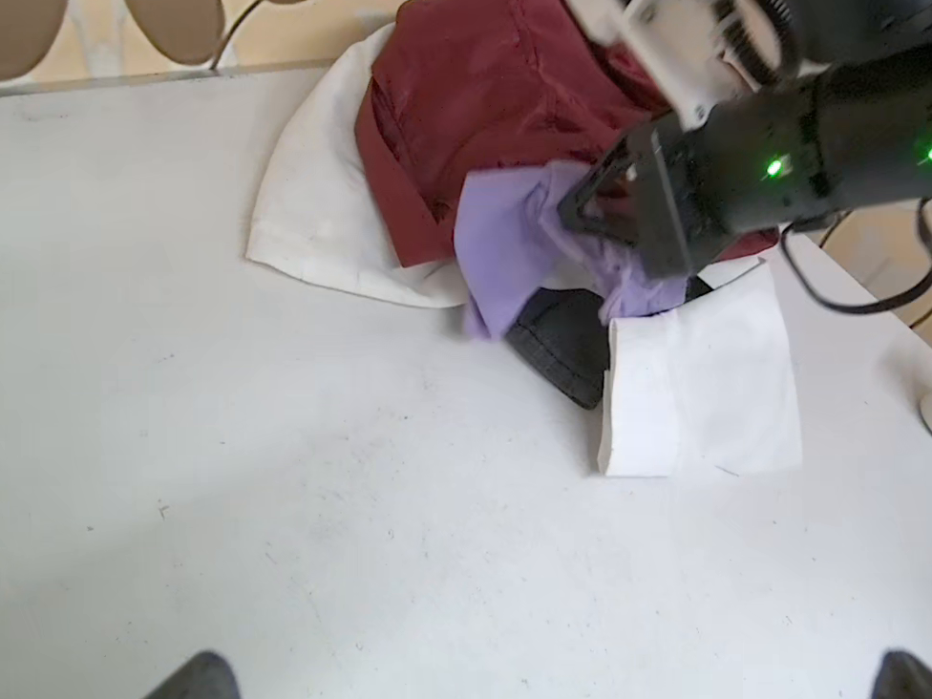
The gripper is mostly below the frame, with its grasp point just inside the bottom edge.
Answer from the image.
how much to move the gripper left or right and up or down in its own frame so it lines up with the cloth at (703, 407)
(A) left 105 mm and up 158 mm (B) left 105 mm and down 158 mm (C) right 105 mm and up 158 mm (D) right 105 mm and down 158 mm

D

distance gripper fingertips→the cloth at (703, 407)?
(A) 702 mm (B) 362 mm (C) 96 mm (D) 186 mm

B

